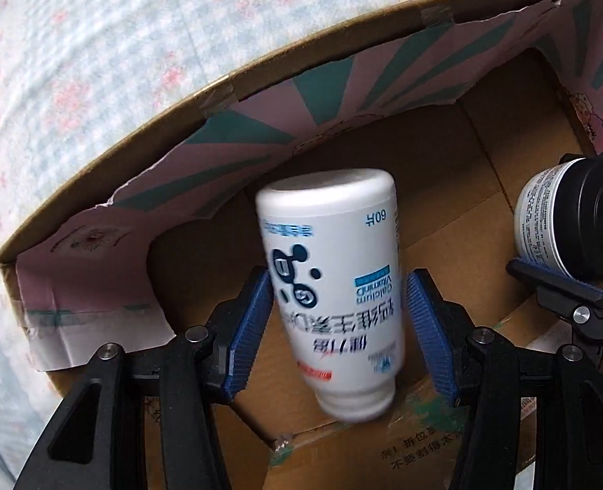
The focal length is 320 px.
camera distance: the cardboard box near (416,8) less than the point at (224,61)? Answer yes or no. yes
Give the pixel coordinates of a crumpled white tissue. can't see any crumpled white tissue
